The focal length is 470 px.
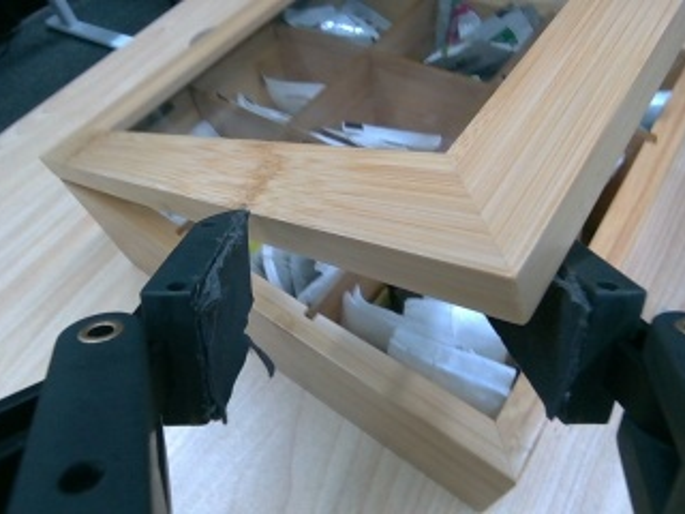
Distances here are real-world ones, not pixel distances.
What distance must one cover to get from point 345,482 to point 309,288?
0.284 ft

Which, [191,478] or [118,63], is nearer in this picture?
[191,478]

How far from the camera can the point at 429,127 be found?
251 mm

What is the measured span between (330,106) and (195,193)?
119 mm

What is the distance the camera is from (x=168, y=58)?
0.41m

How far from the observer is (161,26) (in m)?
0.44

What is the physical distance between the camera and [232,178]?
5.46 inches

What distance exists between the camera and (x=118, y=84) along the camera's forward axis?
39.3 centimetres

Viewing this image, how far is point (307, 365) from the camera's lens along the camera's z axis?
0.599 ft

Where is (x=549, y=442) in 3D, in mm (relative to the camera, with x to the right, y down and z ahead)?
(88, 79, 198)

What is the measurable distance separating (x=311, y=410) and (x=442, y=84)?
17.0 centimetres

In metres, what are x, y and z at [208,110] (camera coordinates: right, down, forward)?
(-0.071, -0.078, 0.247)

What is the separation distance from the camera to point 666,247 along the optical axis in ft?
0.80

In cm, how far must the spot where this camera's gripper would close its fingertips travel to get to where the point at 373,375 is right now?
5.0

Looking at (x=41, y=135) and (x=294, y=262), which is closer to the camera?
(x=294, y=262)

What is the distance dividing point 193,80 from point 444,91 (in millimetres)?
133

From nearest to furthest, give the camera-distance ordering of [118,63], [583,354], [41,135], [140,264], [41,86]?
1. [583,354]
2. [140,264]
3. [41,135]
4. [118,63]
5. [41,86]

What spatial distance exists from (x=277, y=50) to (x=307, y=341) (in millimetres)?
200

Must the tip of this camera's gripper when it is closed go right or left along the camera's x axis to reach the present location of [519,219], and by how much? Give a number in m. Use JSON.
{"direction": "right", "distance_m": 0.022}

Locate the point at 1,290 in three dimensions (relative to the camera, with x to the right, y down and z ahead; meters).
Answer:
(-0.209, 0.020, 0.280)

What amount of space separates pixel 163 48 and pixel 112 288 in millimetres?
256

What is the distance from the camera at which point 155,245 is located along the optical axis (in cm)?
20.4

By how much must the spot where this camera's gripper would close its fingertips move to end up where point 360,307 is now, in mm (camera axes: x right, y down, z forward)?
(-2, 16, 52)

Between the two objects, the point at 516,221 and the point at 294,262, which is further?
the point at 294,262

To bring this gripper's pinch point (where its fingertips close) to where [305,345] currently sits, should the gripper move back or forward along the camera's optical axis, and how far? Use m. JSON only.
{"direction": "forward", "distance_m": 0.048}

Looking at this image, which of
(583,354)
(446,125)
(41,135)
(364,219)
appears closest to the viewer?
(583,354)

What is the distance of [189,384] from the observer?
8.0 centimetres
